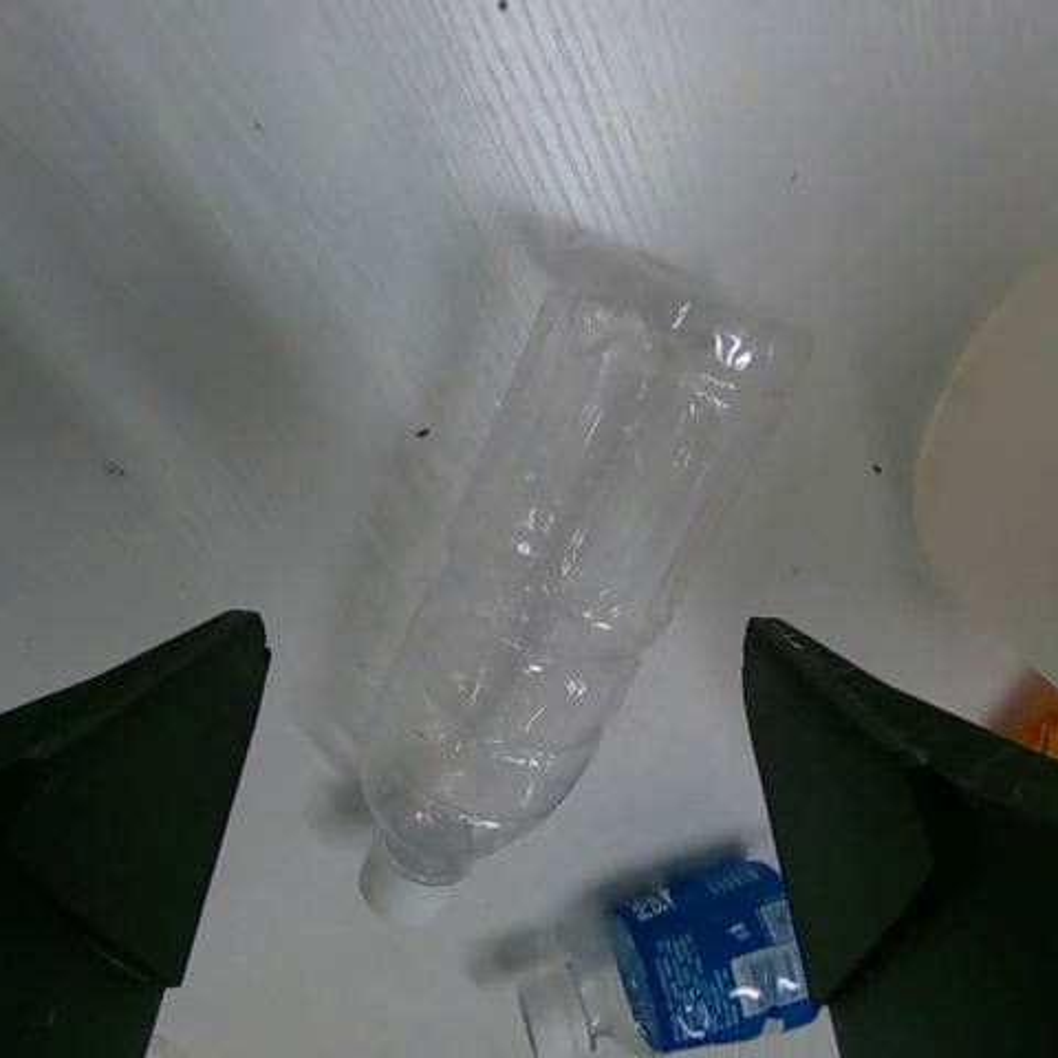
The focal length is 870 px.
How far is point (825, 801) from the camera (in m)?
0.11
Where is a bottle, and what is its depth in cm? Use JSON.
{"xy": [642, 402], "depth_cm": 25.4}
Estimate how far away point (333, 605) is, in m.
0.26
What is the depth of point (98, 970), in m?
0.10
